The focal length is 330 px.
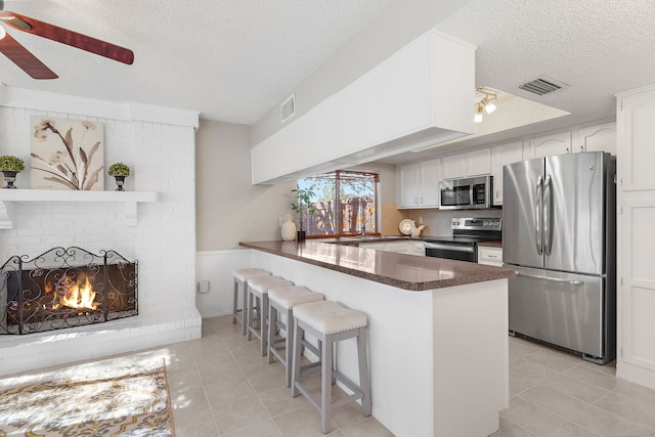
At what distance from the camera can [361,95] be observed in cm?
226

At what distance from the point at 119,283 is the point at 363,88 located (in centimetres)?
330

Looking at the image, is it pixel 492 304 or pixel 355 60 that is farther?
pixel 355 60

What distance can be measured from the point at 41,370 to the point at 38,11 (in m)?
2.76

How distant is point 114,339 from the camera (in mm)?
3143

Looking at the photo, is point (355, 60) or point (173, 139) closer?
point (355, 60)

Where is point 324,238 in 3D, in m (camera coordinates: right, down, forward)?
(-0.04, 0.33, 5.21)

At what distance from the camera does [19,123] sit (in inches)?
128

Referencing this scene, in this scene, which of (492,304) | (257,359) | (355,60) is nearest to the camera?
(492,304)

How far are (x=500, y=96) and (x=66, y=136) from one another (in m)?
4.69

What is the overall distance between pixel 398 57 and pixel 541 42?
80 centimetres

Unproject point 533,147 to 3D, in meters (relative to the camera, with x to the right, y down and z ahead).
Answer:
(2.41, -0.83, 3.83)

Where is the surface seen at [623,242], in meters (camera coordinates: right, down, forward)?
(2.38, 0.19, 2.64)

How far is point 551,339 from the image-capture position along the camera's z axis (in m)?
3.15

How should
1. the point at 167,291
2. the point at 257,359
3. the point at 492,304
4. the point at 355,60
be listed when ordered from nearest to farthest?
the point at 492,304, the point at 355,60, the point at 257,359, the point at 167,291

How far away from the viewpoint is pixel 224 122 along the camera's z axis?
4.36 m

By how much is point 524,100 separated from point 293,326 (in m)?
3.32

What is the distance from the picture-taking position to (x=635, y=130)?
8.46ft

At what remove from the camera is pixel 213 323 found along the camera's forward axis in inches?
157

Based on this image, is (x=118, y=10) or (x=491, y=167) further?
(x=491, y=167)

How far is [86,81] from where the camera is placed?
9.90 ft

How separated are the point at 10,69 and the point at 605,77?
468cm

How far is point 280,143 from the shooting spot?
3609mm
